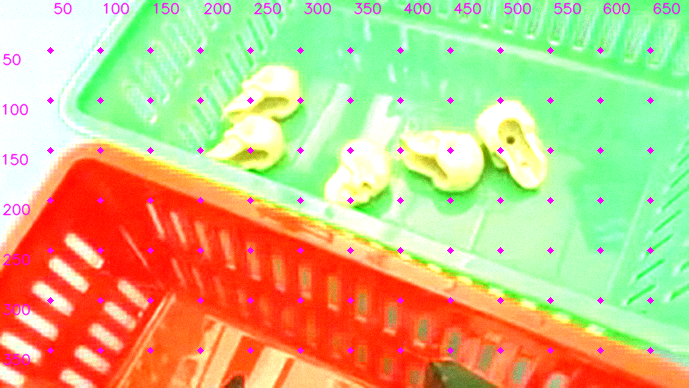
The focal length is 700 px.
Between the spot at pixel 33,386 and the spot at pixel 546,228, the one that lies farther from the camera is the spot at pixel 546,228.
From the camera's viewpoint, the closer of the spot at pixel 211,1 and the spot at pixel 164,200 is the spot at pixel 164,200.
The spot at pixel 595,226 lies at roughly 20 cm from the camera.
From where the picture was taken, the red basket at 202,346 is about 19 cm away.
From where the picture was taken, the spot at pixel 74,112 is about 17 cm away.
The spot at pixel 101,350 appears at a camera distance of 18 cm.
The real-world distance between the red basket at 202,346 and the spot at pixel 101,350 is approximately 3 cm.
